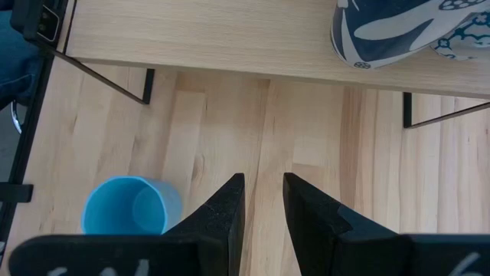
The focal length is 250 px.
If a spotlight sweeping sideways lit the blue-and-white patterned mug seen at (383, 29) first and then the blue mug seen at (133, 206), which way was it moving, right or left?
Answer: left
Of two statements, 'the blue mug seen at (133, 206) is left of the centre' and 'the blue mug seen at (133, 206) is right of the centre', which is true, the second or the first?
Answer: the first
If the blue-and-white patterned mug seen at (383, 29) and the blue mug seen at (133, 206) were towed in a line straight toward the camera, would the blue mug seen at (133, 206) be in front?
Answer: no
